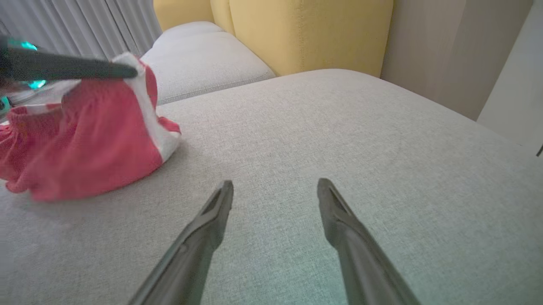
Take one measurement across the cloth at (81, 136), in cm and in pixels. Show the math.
Real span ≈ 9.8 cm
Endpoints: (59, 91), (109, 191)
Span in pixels = √((109 − 59)² + (191 − 91)²) = 112 px
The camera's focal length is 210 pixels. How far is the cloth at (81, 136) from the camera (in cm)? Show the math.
Distance = focal length × real span / span in pixels = 210 × 9.8 / 112 = 18.4 cm
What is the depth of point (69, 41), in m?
2.61
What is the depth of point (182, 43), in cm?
105.0
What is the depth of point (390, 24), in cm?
60.0
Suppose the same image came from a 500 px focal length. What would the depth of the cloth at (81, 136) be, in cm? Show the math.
Distance = focal length × real span / span in pixels = 500 × 9.8 / 112 = 43.8 cm
